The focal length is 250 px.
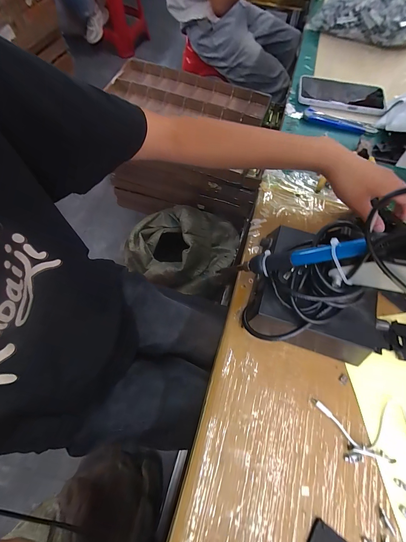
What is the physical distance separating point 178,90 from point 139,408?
1.146 meters

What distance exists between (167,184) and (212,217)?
23.7 cm

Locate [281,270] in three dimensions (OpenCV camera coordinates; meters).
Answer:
(0.083, -0.001, 0.263)

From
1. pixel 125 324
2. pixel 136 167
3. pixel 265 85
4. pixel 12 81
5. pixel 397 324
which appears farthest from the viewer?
pixel 265 85

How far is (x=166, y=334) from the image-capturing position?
46.9cm

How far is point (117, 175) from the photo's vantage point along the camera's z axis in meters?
1.105

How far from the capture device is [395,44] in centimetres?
55.2

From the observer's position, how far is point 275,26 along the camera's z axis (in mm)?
1063

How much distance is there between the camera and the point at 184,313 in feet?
1.509

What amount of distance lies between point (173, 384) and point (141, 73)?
121.8 cm

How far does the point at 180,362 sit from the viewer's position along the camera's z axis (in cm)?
45.8

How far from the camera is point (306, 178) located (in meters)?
0.412

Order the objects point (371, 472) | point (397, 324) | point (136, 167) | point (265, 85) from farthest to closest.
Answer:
point (265, 85) > point (136, 167) > point (397, 324) > point (371, 472)

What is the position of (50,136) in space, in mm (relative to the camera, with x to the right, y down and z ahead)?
(-136, -119, 220)

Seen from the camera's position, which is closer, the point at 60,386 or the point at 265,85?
the point at 60,386

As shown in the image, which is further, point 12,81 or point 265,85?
point 265,85

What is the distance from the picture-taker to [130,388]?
43.1 centimetres

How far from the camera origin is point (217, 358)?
29.9 cm

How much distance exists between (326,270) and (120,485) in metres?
0.895

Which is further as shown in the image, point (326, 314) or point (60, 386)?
point (60, 386)

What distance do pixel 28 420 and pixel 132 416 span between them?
14.8cm

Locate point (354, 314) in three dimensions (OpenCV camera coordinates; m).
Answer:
(0.161, 0.046, 0.263)

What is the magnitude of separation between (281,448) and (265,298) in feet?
0.517
